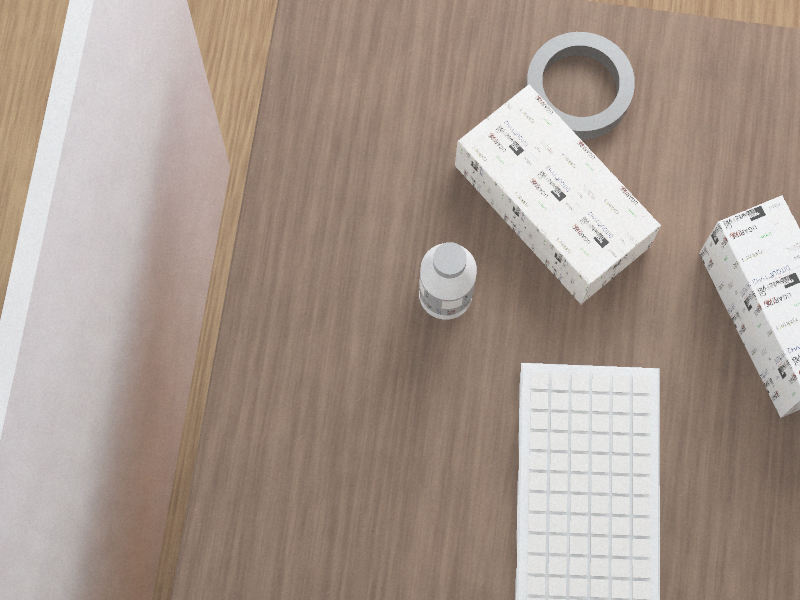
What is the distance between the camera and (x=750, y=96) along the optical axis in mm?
1649

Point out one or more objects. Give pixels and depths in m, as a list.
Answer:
- box [555, 194]: 1.548 m

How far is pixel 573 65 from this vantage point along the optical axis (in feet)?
5.43

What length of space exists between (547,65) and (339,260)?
28.5 centimetres

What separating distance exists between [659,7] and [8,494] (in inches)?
54.97

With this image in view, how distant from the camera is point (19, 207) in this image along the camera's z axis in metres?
2.32

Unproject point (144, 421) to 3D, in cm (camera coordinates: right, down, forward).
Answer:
(-29.8, 14.2, 193.6)

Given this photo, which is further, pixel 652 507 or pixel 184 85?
pixel 184 85

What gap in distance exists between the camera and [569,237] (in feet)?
5.04

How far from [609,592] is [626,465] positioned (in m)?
0.12

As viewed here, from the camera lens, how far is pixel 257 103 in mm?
2368

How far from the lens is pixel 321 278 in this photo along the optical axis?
1594 millimetres

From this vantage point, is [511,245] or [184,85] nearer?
[511,245]

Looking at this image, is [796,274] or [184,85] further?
[184,85]

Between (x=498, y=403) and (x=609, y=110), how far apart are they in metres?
0.31

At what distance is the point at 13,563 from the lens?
1.40 metres

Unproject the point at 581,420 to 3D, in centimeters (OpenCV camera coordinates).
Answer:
(16.8, 11.2, 154.0)

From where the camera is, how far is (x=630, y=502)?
1.52 meters
